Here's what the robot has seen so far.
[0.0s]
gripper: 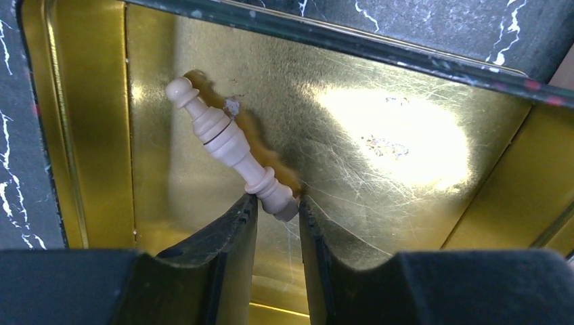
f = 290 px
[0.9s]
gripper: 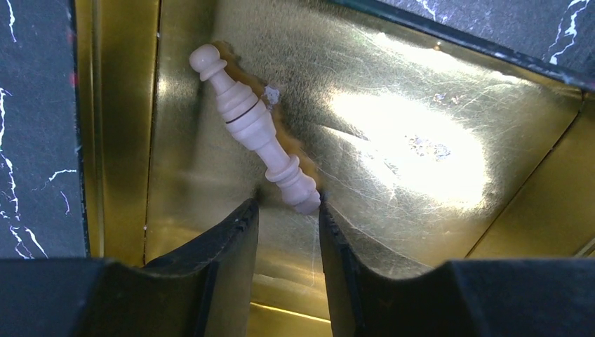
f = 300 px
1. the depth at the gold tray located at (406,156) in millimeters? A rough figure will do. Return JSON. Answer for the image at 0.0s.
{"result_mm": 133}
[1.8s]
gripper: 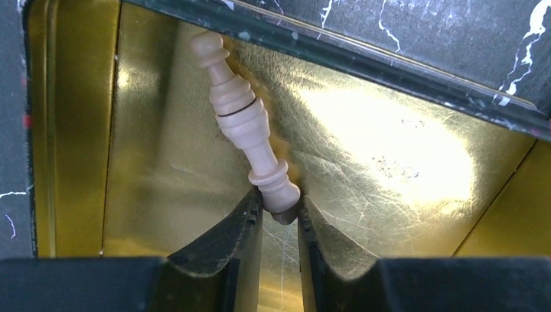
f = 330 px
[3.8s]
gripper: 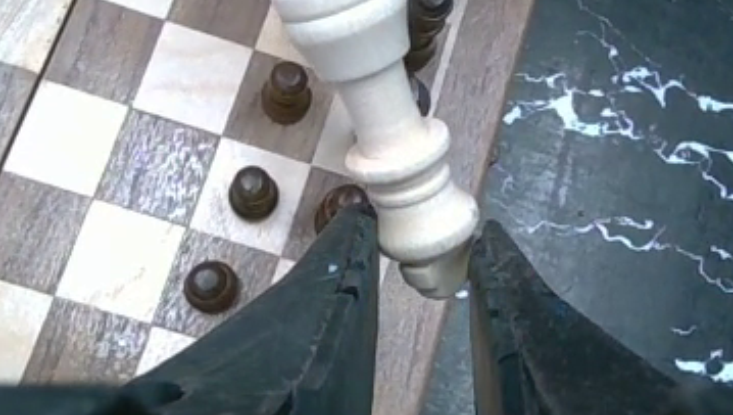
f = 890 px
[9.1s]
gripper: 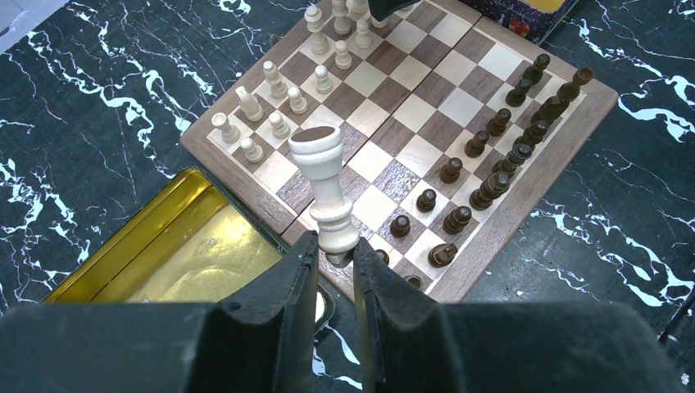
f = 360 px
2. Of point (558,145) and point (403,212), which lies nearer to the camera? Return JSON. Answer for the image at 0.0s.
{"result": "point (558,145)"}
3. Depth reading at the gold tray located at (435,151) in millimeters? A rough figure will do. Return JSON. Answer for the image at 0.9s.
{"result_mm": 132}
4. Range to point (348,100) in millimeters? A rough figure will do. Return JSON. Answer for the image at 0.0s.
{"result_mm": 123}
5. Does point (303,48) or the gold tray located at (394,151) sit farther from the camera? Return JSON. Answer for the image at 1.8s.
{"result": "gold tray located at (394,151)"}
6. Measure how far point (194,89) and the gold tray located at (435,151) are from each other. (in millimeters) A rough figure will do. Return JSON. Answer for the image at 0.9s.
{"result_mm": 106}
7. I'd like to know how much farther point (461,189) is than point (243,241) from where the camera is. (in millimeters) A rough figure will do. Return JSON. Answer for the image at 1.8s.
{"result_mm": 55}
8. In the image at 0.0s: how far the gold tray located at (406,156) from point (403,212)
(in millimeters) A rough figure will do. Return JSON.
{"result_mm": 32}
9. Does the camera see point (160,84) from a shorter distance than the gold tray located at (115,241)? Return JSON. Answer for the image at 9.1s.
{"result": false}
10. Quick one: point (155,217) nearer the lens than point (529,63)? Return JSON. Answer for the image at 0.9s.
{"result": false}
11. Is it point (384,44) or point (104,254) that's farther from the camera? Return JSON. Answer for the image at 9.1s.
{"result": "point (384,44)"}
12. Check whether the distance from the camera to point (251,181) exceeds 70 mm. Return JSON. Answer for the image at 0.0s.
{"result": true}
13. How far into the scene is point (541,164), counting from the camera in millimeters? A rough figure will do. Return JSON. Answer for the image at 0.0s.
{"result_mm": 107}
